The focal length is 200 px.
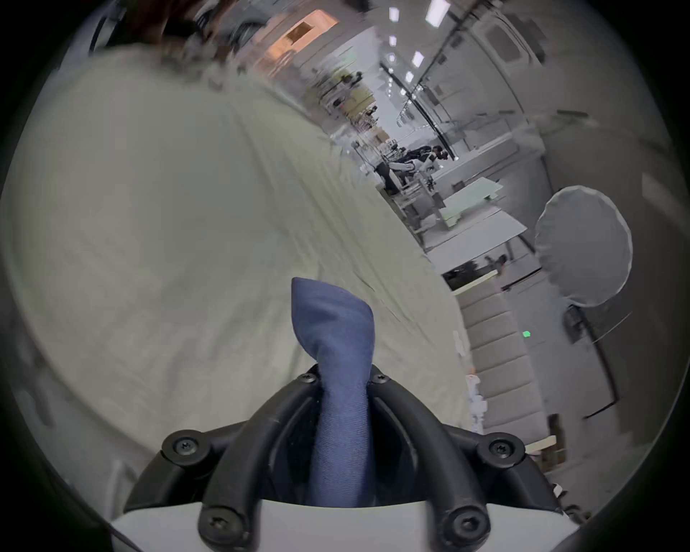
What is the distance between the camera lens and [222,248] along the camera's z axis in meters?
0.213

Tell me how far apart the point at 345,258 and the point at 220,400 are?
0.335 m

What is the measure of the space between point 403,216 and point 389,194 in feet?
1.779

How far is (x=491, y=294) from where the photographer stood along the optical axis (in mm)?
1152

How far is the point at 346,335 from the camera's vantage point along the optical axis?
0.105m

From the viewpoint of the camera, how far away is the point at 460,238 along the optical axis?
321.6 cm

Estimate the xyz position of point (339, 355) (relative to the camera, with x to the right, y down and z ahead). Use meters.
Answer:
(-0.003, 0.038, 0.095)

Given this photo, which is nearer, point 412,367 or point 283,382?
point 283,382

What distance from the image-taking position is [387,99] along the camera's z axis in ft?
16.011

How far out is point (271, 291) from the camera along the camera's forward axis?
0.800 feet

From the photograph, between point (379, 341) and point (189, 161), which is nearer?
point (189, 161)

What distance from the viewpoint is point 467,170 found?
4.694 meters

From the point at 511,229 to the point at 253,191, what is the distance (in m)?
3.419

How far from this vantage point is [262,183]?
0.315 metres

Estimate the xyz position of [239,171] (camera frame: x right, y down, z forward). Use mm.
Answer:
(-175, -174, 282)

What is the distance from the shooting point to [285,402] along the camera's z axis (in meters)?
0.071

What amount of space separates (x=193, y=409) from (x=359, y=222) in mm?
557

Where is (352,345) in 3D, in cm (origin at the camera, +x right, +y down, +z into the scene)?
(0.4, 3.5, 10.1)

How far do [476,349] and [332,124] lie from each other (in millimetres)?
4734

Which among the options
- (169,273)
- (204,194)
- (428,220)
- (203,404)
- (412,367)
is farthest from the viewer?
(428,220)

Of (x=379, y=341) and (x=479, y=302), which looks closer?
(x=379, y=341)

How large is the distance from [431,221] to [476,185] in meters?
1.391

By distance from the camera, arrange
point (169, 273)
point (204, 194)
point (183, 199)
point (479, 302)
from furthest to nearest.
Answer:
1. point (479, 302)
2. point (204, 194)
3. point (183, 199)
4. point (169, 273)
